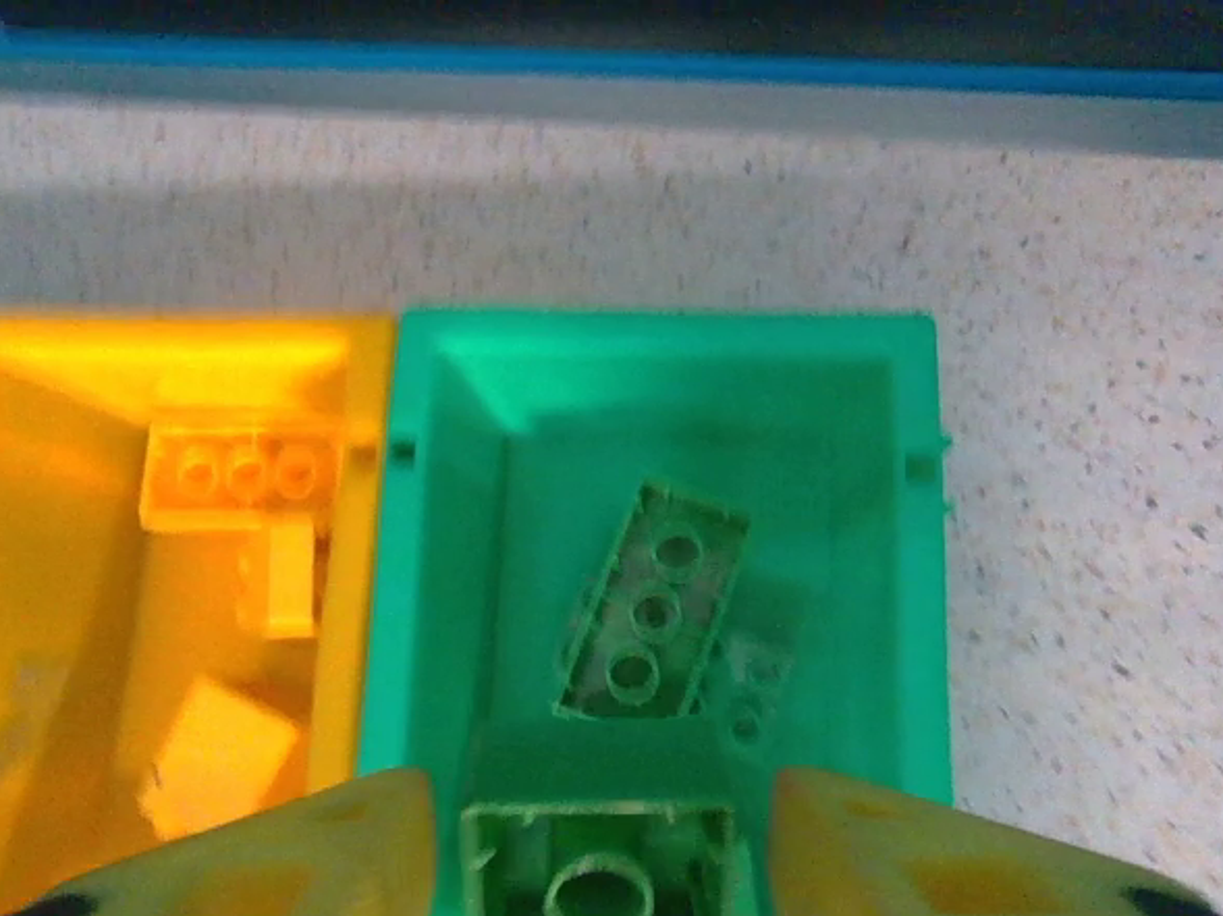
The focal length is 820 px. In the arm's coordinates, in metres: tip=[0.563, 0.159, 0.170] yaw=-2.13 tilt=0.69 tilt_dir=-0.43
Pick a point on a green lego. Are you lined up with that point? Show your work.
Green lego: pixel (596, 883)
Spot straight below the gripper: (600, 808)
Error right in the image: about -0.001 m
Error up in the image: about -0.008 m
Image right, in the arm's axes = (cos(yaw), sin(yaw)) = (cos(-2.13), sin(-2.13)) = (-0.531, -0.848)
Image up, in the arm's axes = (-sin(yaw), cos(yaw)) = (0.848, -0.531)
Move = error right * image right + error up * image up = -0.001 * (-0.531, -0.848) + (-0.008) * (0.848, -0.531) = (-0.006, 0.005) m
Target = tip + move = (0.563, 0.159) + (-0.006, 0.005) = (0.557, 0.164) m
Length of the move = sqrt((-0.006)^2 + 0.005^2) = 0.008 m
Lined up (within 0.02 m)? 0.008 < 0.02, so yes
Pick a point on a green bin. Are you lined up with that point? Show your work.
Green bin: pixel (856, 626)
Spot straight below the gripper: (600, 808)
Error right in the image: about 0.052 m
Error up in the image: about 0.029 m
Image right, in the arm's axes = (cos(yaw), sin(yaw)) = (cos(-2.13), sin(-2.13)) = (-0.531, -0.848)
Image up, in the arm's axes = (-sin(yaw), cos(yaw)) = (0.848, -0.531)
Move = error right * image right + error up * image up = 0.052 * (-0.531, -0.848) + 0.029 * (0.848, -0.531) = (-0.003, -0.059) m
Target = tip + move = (0.563, 0.159) + (-0.003, -0.059) = (0.560, 0.100) m
Length of the move = sqrt((-0.003)^2 + (-0.059)^2) = 0.059 m
Lined up (within 0.02 m)? 0.059 >= 0.02, so no
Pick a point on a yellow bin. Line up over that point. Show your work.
Yellow bin: pixel (5, 626)
Spot straight below the gripper: (600, 808)
Error right in the image: about -0.169 m
Error up in the image: about 0.031 m
Image right, in the arm's axes = (cos(yaw), sin(yaw)) = (cos(-2.13), sin(-2.13)) = (-0.531, -0.848)
Image up, in the arm's axes = (-sin(yaw), cos(yaw)) = (0.848, -0.531)
Move = error right * image right + error up * image up = -0.169 * (-0.531, -0.848) + 0.031 * (0.848, -0.531) = (0.116, 0.127) m
Target = tip + move = (0.563, 0.159) + (0.116, 0.127) = (0.679, 0.286) m
Length of the move = sqrt(0.116^2 + 0.127^2) = 0.172 m
Lined up to begin with (within 0.02 m)? 0.172 >= 0.02, so no
